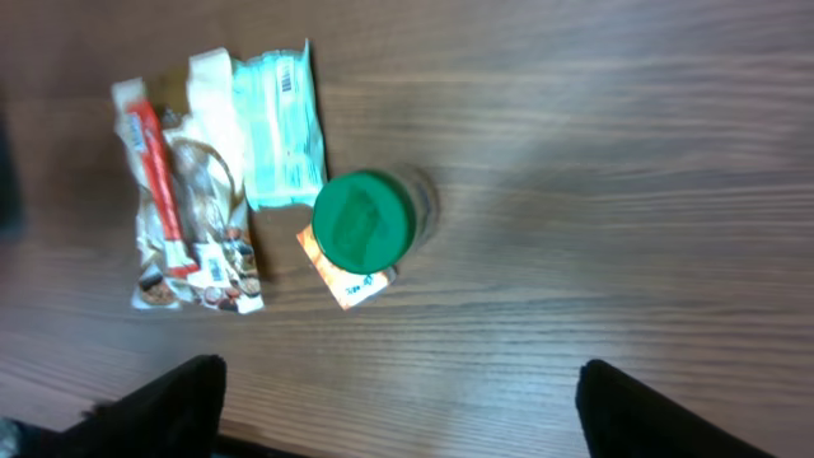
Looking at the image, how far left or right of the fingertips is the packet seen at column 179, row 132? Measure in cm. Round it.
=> left 20 centimetres
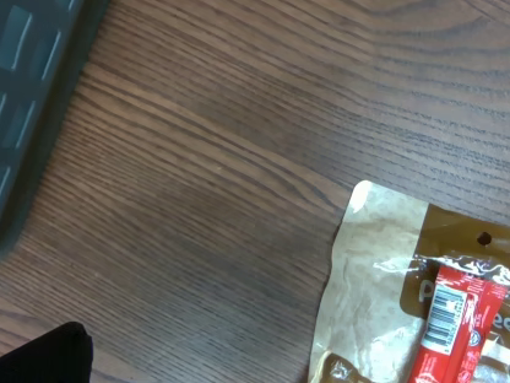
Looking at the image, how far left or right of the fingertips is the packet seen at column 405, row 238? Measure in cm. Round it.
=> right 7 centimetres
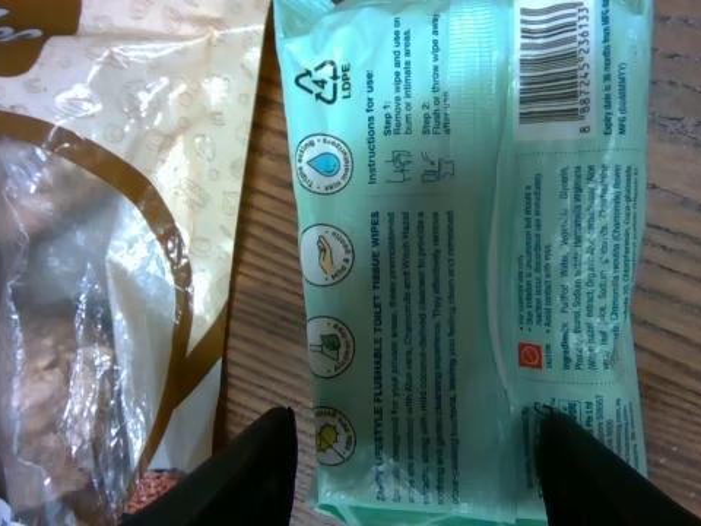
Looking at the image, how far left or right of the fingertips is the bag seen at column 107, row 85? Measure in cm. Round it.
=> left 7 centimetres
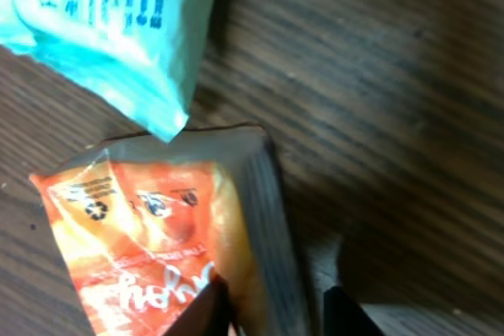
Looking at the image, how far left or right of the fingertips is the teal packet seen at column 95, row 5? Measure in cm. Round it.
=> left 3 centimetres
